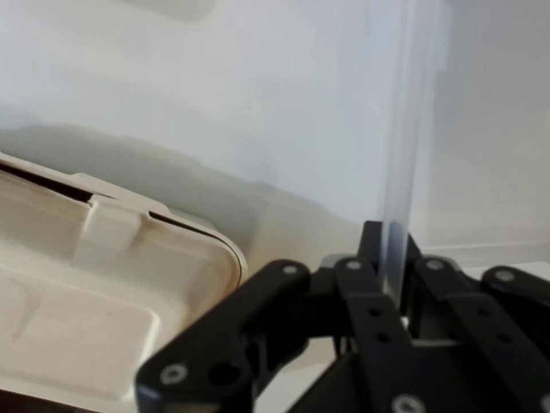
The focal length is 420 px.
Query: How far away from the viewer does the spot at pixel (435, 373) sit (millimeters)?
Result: Roughly 84 mm.
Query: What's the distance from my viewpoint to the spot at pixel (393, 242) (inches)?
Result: 5.9 in.
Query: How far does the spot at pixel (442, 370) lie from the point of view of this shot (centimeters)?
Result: That's 8.6 cm.
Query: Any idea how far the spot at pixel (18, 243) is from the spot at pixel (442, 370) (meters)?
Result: Roughly 0.201 m.
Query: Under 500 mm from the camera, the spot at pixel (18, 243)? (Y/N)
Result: Y
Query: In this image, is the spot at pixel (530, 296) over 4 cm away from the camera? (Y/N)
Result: Y
